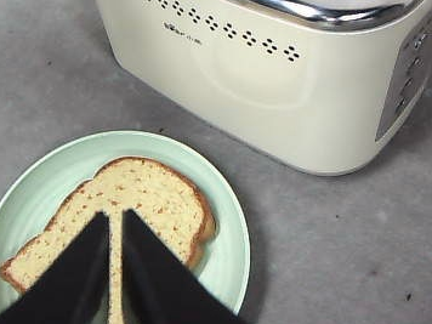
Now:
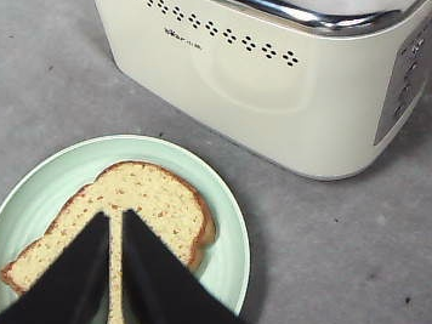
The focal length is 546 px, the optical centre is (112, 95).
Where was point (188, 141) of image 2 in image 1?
[188, 137]
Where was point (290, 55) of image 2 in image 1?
[291, 50]
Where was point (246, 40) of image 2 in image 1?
[247, 35]
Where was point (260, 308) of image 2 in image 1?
[260, 305]
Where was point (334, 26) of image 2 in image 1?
[336, 20]
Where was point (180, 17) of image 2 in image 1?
[179, 12]
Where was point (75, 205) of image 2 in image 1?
[75, 202]
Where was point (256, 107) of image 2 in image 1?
[257, 102]
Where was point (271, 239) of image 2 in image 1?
[271, 235]
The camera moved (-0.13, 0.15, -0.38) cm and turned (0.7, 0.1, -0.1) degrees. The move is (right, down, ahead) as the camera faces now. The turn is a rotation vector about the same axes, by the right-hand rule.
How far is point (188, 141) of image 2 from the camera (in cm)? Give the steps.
In image 1: (188, 137)
Lens distortion: small
Corrected for the turn = (188, 137) rotated by (-0.7, -0.1, 0.1) degrees = (187, 144)
Parallax in y = 144 - 141 = 3 px, too small to triangulate
Estimated depth ≈ 47.1 cm
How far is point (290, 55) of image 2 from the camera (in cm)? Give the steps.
In image 1: (291, 50)
Lens distortion: small
Corrected for the turn = (291, 50) rotated by (-0.7, -0.1, 0.1) degrees = (290, 57)
Parallax in y = 57 - 55 = 2 px, too small to triangulate
Estimated depth ≈ 31.5 cm
